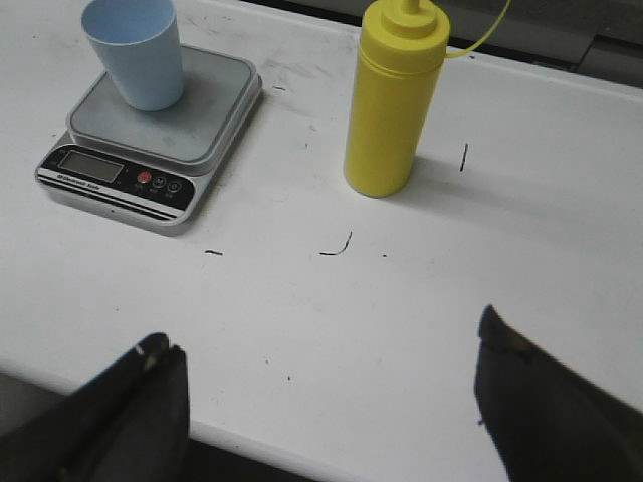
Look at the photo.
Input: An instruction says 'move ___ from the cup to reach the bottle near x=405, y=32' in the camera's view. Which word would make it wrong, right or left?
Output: left
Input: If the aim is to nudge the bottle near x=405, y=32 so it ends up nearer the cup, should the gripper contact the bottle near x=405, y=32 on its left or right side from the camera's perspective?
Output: right
